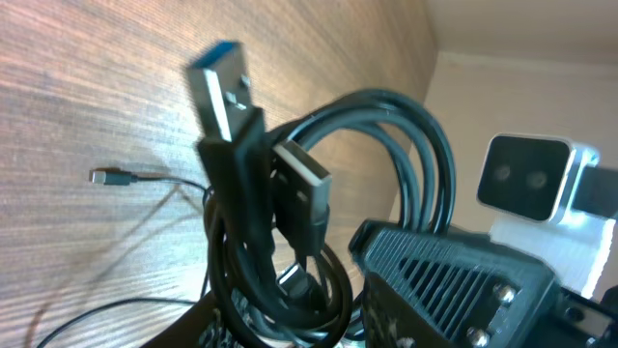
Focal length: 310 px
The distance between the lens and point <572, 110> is seventy-two centimetres.
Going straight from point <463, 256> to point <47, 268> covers twenty-four centimetres.
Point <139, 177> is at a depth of twenty-three centimetres.
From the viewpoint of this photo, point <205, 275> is thirty-two centimetres away.
